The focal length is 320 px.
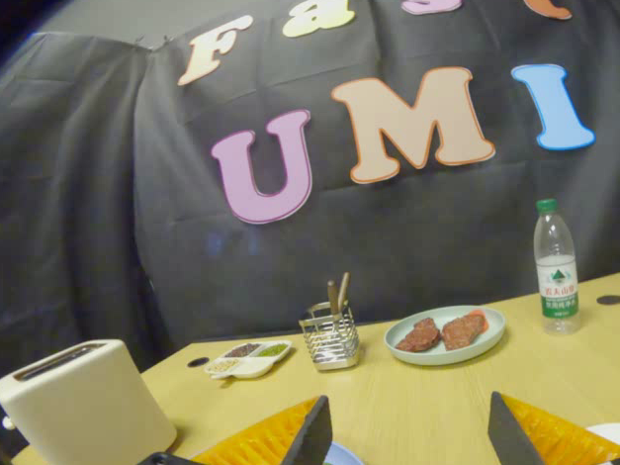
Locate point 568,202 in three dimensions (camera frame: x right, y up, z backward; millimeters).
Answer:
(648, 118, -643)

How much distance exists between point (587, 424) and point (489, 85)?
931 mm

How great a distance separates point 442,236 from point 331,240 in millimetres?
290

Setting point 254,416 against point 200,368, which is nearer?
point 254,416

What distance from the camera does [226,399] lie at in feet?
1.49

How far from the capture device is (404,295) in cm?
80.0

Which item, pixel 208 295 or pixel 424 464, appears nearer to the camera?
pixel 424 464

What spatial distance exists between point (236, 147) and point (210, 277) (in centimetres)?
44.9

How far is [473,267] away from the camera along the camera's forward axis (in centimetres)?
73.9

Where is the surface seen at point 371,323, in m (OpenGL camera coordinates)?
(0.156, -0.274, -0.817)

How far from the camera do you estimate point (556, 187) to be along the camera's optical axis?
66.1 centimetres

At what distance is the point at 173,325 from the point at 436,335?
33.51 inches

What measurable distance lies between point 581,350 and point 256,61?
4.040ft

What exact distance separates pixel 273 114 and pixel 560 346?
96.8 centimetres

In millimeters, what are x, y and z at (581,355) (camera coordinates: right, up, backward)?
(332, -174, -271)

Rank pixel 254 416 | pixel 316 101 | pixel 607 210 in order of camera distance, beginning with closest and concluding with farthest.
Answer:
pixel 254 416
pixel 607 210
pixel 316 101

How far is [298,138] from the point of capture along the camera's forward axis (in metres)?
0.90

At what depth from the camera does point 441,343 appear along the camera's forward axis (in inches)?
18.18

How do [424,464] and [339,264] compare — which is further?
[339,264]

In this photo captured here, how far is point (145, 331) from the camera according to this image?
3.062ft

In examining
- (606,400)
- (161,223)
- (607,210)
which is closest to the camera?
(606,400)

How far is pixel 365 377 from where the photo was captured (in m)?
0.43

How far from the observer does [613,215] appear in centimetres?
56.8
